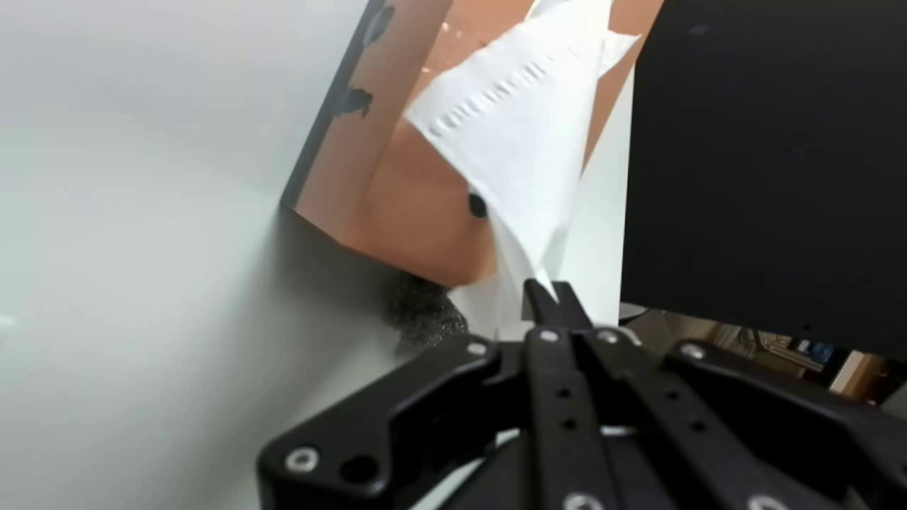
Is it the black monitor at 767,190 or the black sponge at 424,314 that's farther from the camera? black monitor
